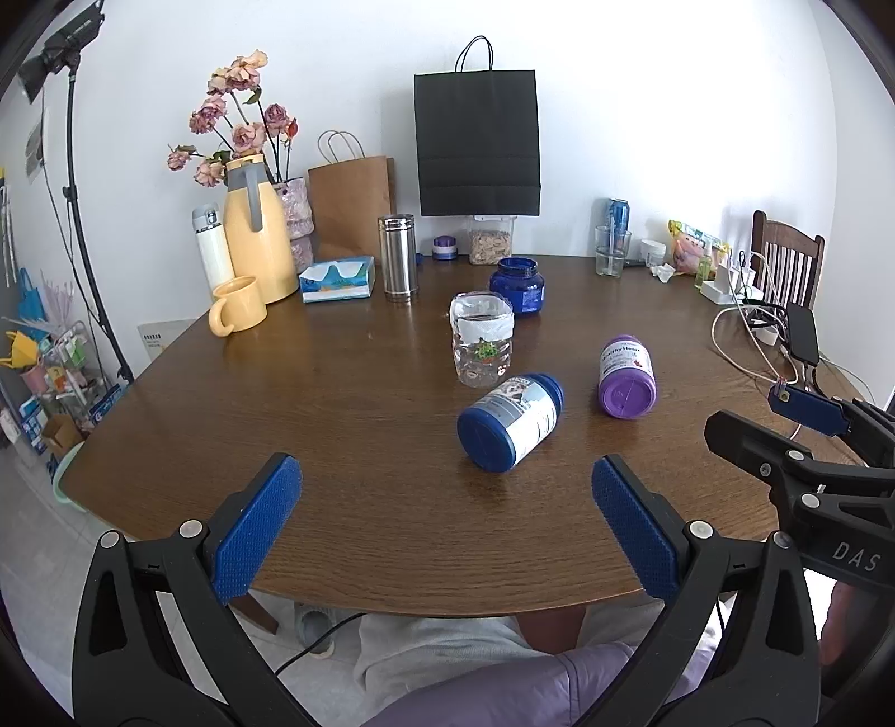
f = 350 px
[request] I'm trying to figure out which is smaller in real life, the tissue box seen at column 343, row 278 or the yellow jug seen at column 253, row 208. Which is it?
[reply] The tissue box.
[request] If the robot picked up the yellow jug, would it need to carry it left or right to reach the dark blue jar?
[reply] Right.
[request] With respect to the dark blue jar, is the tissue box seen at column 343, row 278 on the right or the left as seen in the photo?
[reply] Left.
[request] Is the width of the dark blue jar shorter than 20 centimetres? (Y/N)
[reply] Y.
